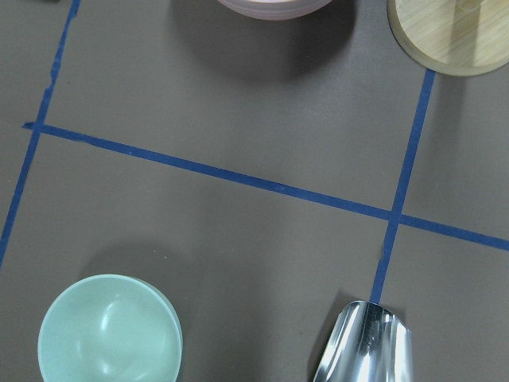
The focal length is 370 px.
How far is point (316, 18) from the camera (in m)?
0.397
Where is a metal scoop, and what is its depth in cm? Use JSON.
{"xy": [366, 349], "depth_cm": 35.2}
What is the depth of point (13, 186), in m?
0.411
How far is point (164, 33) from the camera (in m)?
0.410
